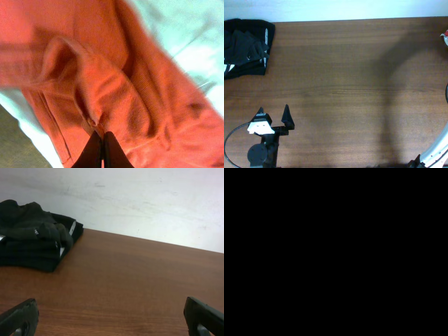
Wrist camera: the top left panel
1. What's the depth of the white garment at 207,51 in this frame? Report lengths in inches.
Maybe 5.6 in.
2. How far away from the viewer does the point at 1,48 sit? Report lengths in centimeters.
Looks like 10.8 cm.
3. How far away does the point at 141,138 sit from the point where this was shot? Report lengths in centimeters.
Roughly 12.0 cm.
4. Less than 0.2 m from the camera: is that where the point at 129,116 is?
Yes
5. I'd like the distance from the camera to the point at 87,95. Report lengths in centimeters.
The camera is 11.1 cm from the point at 87,95.
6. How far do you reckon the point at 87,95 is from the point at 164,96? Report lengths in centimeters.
6.0 cm or so.
